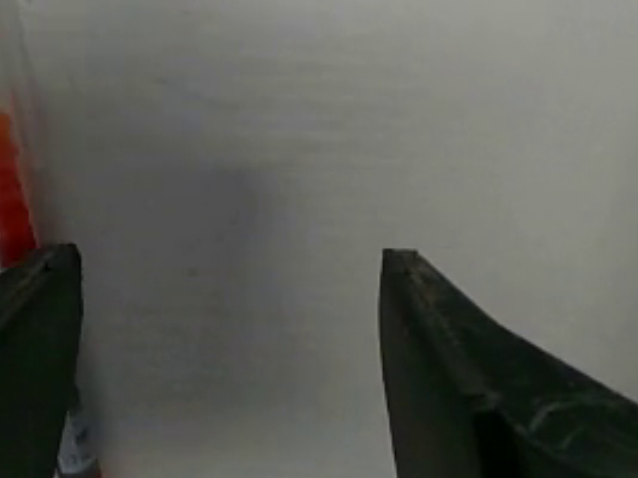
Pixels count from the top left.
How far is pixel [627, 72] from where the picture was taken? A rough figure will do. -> approx. 21 cm
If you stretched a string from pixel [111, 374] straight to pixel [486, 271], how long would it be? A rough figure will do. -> approx. 9 cm
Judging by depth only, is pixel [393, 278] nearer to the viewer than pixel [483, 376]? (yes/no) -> no
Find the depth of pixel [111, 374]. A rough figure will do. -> approx. 22 cm
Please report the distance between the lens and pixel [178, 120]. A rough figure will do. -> approx. 20 cm
